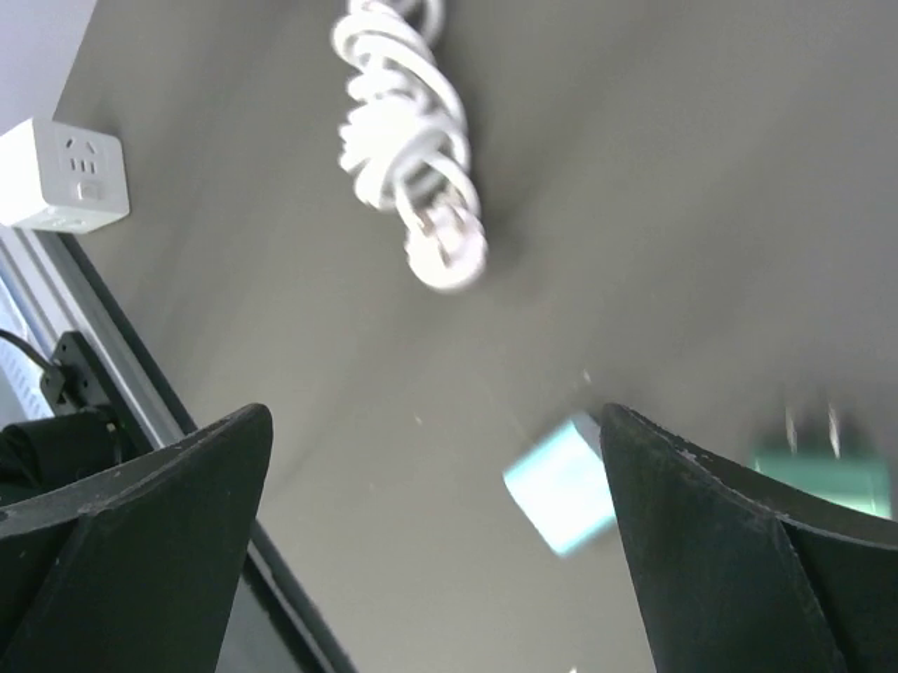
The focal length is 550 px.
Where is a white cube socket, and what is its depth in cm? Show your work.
Pixel: (55, 175)
Opposite edges: (65, 125), (65, 232)
Apparent size = 232 - 125 = 107 px
Actual size ≈ 7.7 cm
Depth = focal length * actual size / apparent size = 550 * 7.7 / 107 = 39.6 cm
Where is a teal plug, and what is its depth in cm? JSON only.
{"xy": [560, 483], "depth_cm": 22.7}
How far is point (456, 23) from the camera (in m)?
0.265
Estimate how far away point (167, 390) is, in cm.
39.8
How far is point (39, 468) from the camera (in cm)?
35.5
